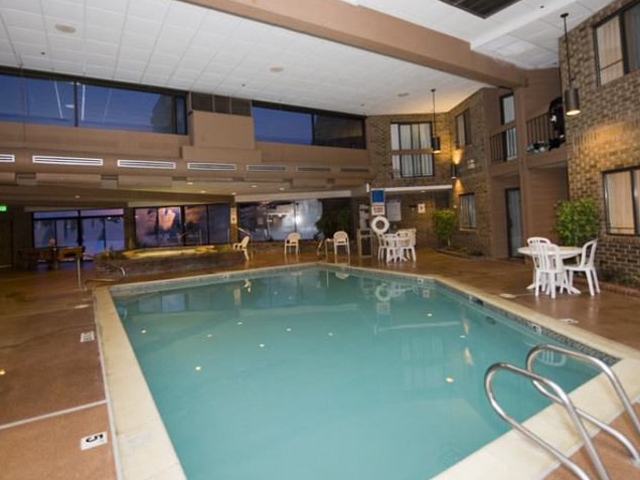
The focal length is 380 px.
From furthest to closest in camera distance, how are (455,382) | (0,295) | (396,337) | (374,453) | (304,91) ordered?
1. (304,91)
2. (0,295)
3. (396,337)
4. (455,382)
5. (374,453)

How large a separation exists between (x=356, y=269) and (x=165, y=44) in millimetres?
6259

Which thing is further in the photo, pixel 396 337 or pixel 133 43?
pixel 133 43

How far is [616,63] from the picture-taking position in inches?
241

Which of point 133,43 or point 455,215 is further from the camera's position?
point 455,215

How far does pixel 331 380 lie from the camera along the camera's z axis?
3692mm

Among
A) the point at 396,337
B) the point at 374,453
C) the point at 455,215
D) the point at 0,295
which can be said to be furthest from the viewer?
the point at 455,215

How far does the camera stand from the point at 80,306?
636 centimetres

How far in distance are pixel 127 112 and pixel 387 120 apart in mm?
7611

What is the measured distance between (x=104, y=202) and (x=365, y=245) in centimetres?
992

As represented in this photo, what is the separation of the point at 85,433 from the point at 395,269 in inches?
300

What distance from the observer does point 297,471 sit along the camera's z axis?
244cm

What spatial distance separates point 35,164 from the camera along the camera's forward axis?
7.15 m

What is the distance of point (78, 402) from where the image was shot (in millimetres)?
2885

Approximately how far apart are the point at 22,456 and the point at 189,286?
699 cm

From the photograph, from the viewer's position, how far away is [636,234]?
593cm

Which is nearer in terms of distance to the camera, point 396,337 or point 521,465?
point 521,465

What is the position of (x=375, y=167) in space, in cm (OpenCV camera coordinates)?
(177, -230, 1225)

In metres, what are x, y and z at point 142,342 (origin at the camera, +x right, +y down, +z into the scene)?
(-2.33, 1.35, 5.01)

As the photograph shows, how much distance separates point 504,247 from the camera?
10.3m

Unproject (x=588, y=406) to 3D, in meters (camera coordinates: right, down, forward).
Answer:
(1.77, 1.10, 2.56)

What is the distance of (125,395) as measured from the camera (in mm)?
2901

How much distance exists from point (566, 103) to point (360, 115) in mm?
6639
